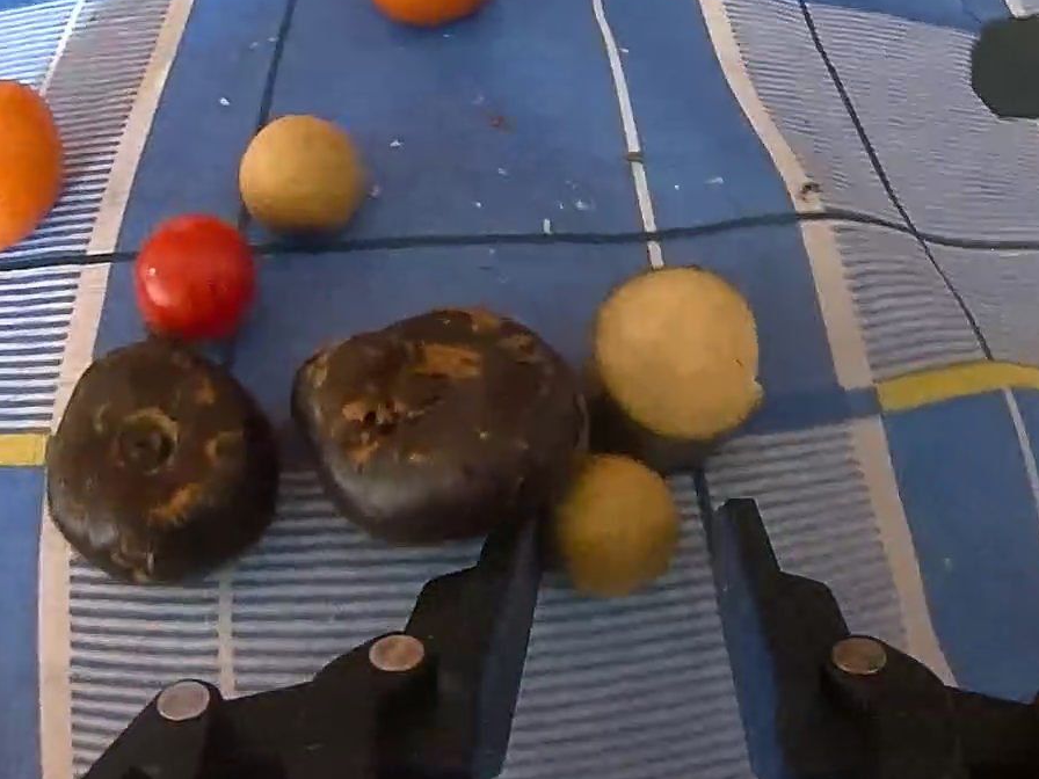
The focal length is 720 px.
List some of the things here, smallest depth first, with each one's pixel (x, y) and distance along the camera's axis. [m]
dark brown round vegetable: [160, 466], 0.095 m
dark brown round vegetable: [437, 426], 0.107 m
red cherry tomato: [195, 275], 0.117 m

